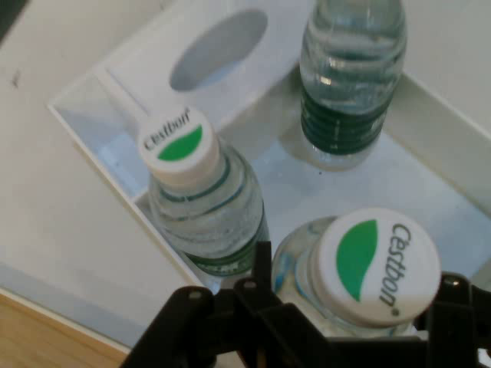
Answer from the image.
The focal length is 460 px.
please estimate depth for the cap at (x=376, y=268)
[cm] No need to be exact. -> Roughly 14 cm.
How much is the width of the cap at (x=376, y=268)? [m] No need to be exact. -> Around 0.04 m across.
